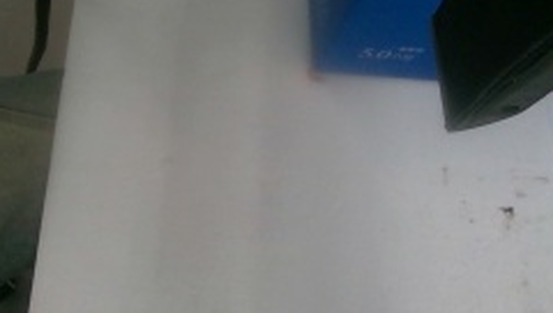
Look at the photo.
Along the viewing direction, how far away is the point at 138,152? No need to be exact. 10 inches.
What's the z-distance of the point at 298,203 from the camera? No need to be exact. 11 inches.
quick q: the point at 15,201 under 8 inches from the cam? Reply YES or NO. NO.
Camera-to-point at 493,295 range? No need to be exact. 11 inches.
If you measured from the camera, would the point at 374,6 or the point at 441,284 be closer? The point at 374,6.
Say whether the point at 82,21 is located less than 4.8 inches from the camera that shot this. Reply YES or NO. NO.
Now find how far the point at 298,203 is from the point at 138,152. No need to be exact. 4 inches.
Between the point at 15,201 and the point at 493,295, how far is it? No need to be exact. 13 inches.
